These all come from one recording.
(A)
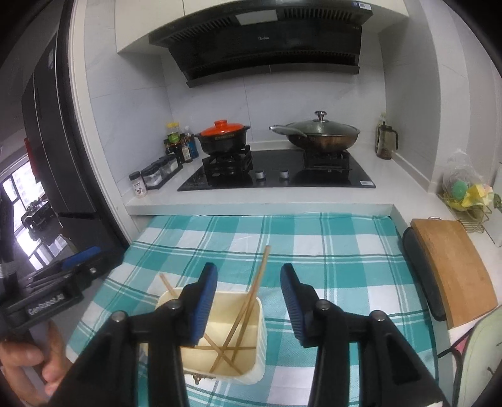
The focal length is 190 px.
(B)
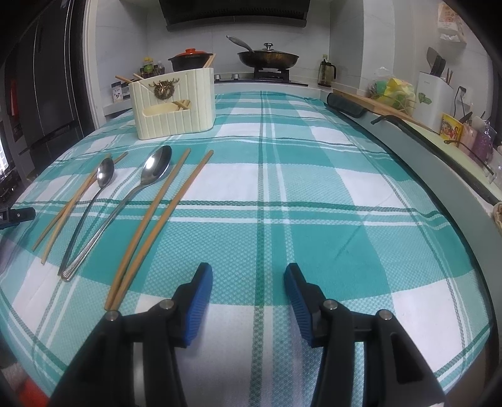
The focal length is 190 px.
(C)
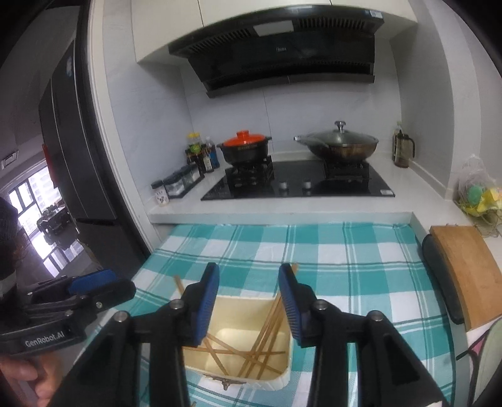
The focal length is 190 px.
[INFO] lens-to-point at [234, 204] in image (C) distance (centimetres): 69.4
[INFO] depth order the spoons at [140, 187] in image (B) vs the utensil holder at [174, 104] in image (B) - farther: utensil holder
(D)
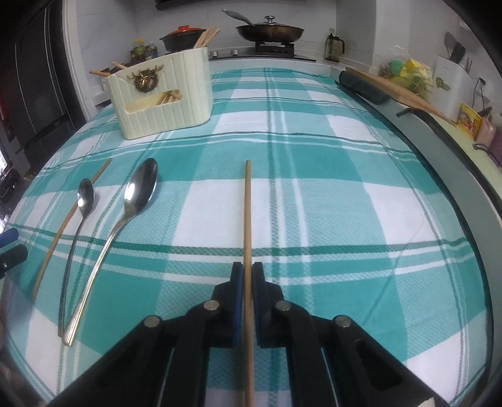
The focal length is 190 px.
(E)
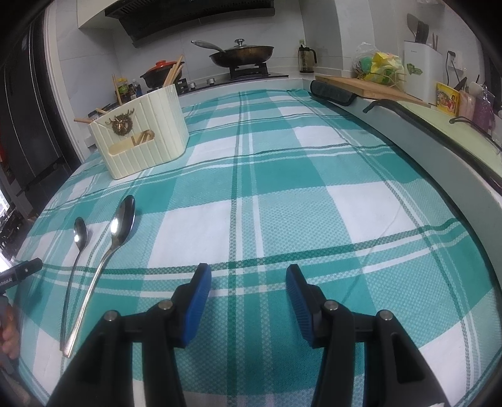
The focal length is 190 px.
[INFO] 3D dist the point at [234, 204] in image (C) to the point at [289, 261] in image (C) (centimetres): 30.8
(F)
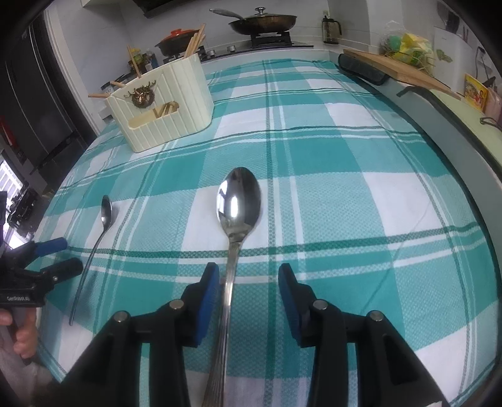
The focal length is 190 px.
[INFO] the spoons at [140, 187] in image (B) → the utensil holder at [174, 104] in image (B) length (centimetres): 19.1
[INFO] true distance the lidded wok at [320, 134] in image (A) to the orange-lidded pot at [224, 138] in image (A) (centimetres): 37.4
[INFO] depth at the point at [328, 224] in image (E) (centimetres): 15.7
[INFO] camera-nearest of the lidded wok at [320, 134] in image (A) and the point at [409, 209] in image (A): point at [409, 209] in image (A)
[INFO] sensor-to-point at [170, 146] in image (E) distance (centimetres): 28.7
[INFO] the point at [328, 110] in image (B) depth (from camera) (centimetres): 54.3
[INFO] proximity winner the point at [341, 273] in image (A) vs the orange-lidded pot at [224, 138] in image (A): point at [341, 273] in image (A)
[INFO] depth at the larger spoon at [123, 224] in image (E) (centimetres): 18.0
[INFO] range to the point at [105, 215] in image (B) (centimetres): 16.6
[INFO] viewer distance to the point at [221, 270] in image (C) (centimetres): 50.5
